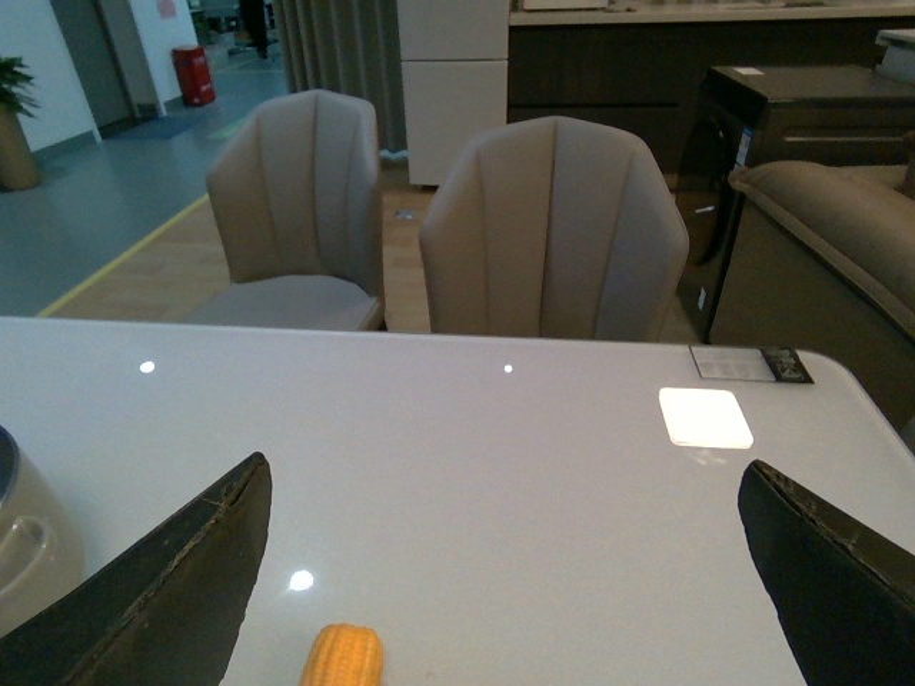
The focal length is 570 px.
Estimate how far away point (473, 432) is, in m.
0.64
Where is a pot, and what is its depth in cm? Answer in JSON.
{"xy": [22, 556], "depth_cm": 37.7}
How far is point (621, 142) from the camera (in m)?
0.96
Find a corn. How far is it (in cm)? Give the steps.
Pixel: (343, 658)
Edge pixels: (309, 654), (382, 654)
Size in the image = 382 - 309 = 73 px
Physical size ~ 4.9 cm
Depth = focal length * physical size / size in the image = 570 * 4.9 / 73 = 38.3 cm
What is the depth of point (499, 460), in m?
0.60
